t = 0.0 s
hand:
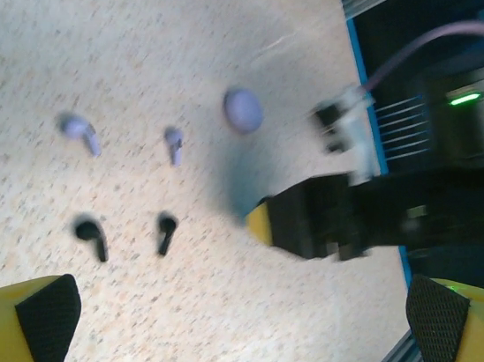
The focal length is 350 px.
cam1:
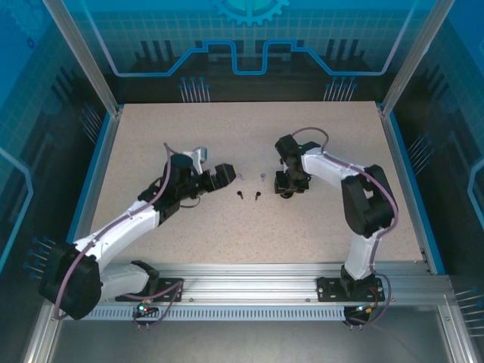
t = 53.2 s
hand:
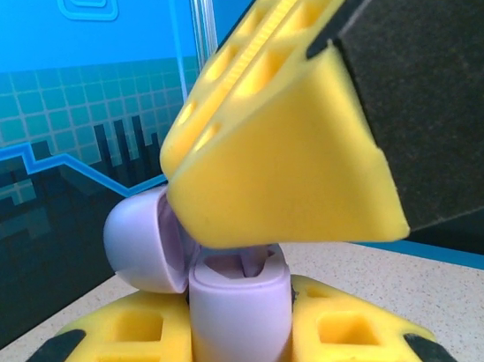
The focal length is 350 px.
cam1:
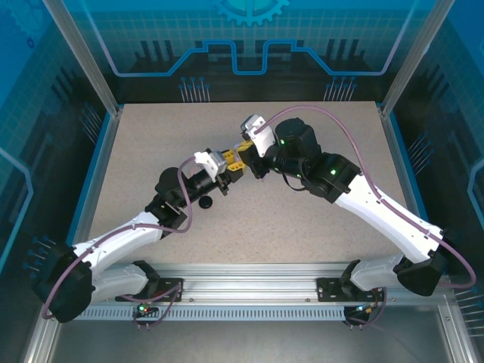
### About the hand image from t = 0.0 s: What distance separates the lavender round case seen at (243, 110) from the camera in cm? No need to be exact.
About 37 centimetres

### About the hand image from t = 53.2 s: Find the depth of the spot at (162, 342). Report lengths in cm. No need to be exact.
About 6 centimetres

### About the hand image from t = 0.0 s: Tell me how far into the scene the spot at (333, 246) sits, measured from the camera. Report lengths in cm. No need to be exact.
About 26 centimetres

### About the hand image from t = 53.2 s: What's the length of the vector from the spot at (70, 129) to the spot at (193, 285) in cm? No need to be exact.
About 60 centimetres

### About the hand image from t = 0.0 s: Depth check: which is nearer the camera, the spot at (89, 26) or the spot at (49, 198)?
The spot at (49, 198)

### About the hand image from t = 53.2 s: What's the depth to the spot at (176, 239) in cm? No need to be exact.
About 7 centimetres

